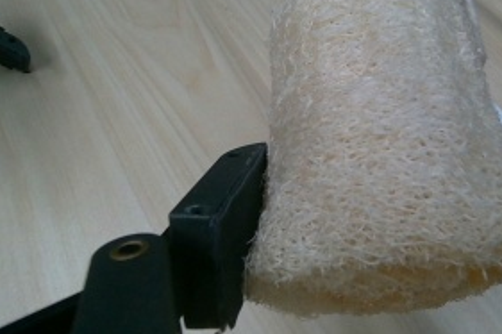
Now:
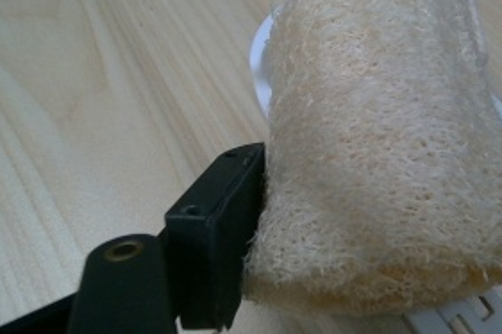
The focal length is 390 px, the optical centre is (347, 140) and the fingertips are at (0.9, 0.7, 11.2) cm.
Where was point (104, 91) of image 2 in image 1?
[213, 70]
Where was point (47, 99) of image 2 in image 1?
[179, 75]
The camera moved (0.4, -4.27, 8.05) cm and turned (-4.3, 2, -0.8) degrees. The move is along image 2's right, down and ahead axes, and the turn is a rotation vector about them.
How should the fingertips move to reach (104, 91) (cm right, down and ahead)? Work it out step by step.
Match in image 1: (213, 70)
Lens distortion: small
With the camera's turn undone = (213, 70) rotated by (4.3, -2, 0.8) degrees = (196, 36)
Parallax in x = 196 − 104 = 92 px
Pixels from centre = 196 − 347 = -151 px
Depth = (focal length × move right − pixels from centre × move ahead) ÷ parallax = (390 × 0.4 − (-151) × 8.05) ÷ 92 = (156 − (-1215.55)) ÷ 92 = 1371.55 ÷ 92 = 14.9 cm
Right of the camera ≈ -9.4 cm
Down from the camera ≈ -1.9 cm
From the fingertips = (right, down, depth) − fingertips = (-9.4, -1.9, 14.9) − (0.9, 0.7, 11.2) = (-10.3, -2.6, 3.7) cm
Would the fingertips close on that exact spot? no
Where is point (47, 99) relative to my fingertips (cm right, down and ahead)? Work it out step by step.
Match in image 1: (179, 75)
Lens distortion: small
With the camera's turn undone = (179, 75) rotated by (4.3, -2, 0.8) degrees = (161, 41)
Parallax in x = 161 − 47 = 114 px
Pixels from centre = 161 − 347 = -186 px
Depth = (focal length × move right − pixels from centre × move ahead) ÷ parallax = (390 × 0.4 − (-186) × 8.05) ÷ 114 = (156 − (-1497.3)) ÷ 114 = 1653.3 ÷ 114 = 14.5 cm
Right of the camera ≈ -11.3 cm
Down from the camera ≈ -1.6 cm
From the fingertips = (right, down, depth) − fingertips = (-11.3, -1.6, 14.5) − (0.9, 0.7, 11.2) = (-12.2, -2.3, 3.3) cm
Would the fingertips close on that exact spot? no
